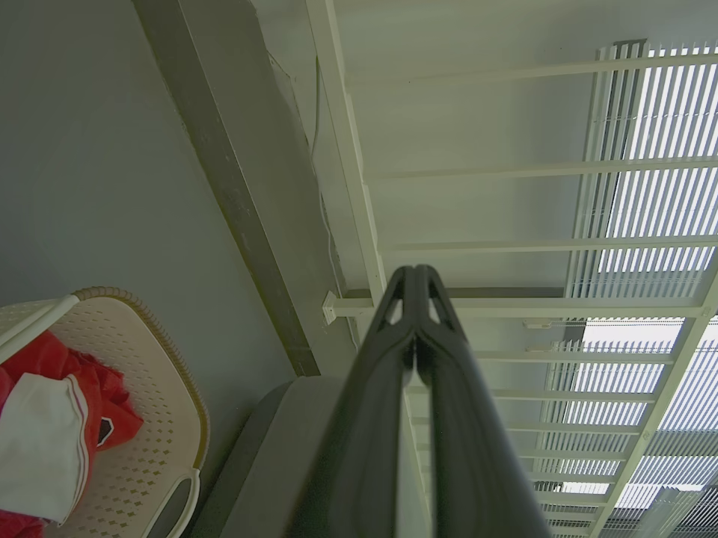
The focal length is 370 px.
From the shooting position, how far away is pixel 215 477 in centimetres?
70.0

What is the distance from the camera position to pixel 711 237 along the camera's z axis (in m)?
0.725

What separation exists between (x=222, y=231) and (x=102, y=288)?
0.400 m

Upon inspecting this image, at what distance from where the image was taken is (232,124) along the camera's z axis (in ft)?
2.168

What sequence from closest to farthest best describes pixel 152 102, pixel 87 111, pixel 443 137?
1. pixel 87 111
2. pixel 152 102
3. pixel 443 137

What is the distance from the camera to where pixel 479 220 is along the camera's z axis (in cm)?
106.4

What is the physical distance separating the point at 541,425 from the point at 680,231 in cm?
84.0

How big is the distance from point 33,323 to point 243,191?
45.0 centimetres

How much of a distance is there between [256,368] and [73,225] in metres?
0.484

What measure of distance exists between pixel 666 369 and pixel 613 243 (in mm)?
543

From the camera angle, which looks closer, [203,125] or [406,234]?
[203,125]

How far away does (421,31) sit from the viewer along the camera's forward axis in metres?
0.770

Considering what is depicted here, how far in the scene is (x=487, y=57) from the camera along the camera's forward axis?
78.2 centimetres

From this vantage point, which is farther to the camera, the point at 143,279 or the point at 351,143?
the point at 351,143

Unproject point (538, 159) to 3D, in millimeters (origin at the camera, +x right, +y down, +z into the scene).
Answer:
(474, -291, 912)

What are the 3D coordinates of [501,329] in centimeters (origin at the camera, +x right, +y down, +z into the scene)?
(46.9, 20.0, 117.1)

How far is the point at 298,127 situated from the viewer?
91.8 cm

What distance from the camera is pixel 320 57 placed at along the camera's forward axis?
65.5cm

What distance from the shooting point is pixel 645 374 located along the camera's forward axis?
3.425 feet

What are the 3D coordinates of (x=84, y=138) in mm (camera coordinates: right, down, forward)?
(-350, -167, 487)

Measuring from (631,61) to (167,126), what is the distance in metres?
0.816

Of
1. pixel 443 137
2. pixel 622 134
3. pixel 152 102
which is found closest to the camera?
pixel 152 102

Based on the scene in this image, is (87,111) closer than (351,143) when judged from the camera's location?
Yes
